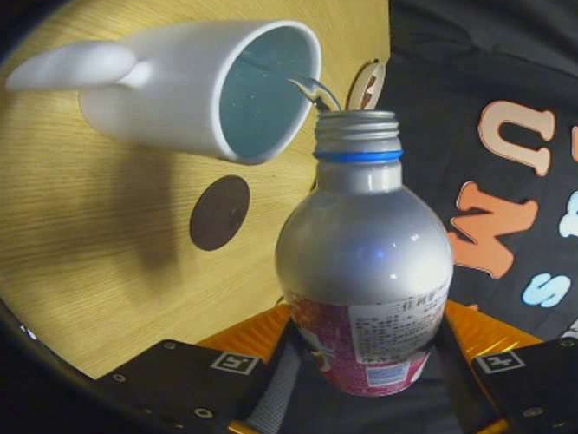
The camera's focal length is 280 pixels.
**Question:** Estimate the camera's range to pixel <237, 226>. Give it in cm. Number only.
**Answer:** 37.5

**Question:** What distance is pixel <185, 193> from the camera at (cm)? Number only.
**Answer:** 26.0

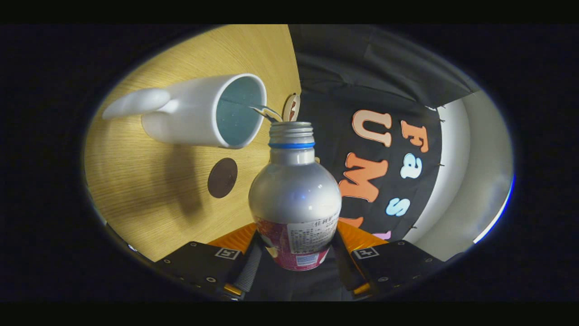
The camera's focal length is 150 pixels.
**Question:** Estimate the camera's range to pixel <309, 98>. Give it in cm. Number only.
**Answer:** 89.8

**Question:** What distance is pixel <199, 157> from the camera at (cm)? Number only.
**Answer:** 20.6

